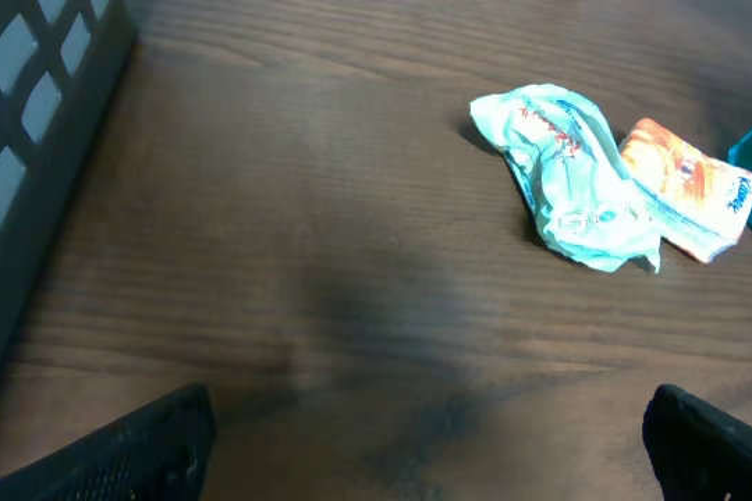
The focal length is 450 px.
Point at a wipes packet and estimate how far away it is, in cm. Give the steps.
Pixel: (542, 124)
Edge pixels: (520, 88), (622, 262)
Apparent size = sqrt((622 - 520)^2 + (262 - 88)^2) = 202 px
Physical size ≈ 10.4 cm
Distance = focal length * physical size / apparent size = 450 * 10.4 / 202 = 23.2 cm
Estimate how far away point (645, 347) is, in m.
0.217
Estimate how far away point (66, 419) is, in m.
0.161
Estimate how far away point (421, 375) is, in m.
0.192
